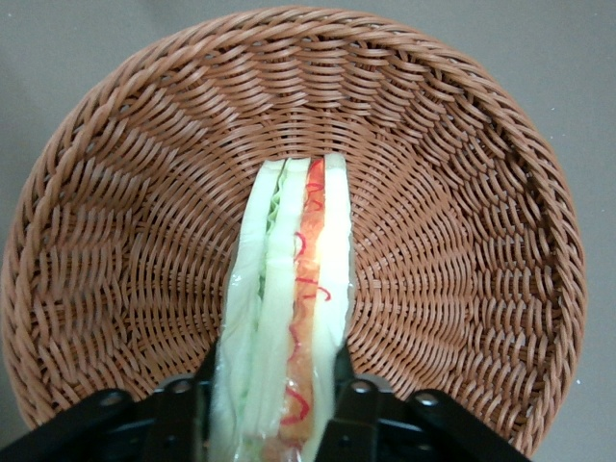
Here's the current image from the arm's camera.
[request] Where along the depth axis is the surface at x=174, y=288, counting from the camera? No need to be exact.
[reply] 22 centimetres
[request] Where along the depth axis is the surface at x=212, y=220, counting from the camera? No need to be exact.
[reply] 22 centimetres
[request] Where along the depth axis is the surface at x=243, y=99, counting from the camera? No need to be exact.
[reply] 21 centimetres
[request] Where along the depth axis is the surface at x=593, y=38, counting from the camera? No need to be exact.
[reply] 25 centimetres
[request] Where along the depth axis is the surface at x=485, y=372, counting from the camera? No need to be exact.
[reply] 23 centimetres
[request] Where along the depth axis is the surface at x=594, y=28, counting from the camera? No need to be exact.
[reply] 25 centimetres
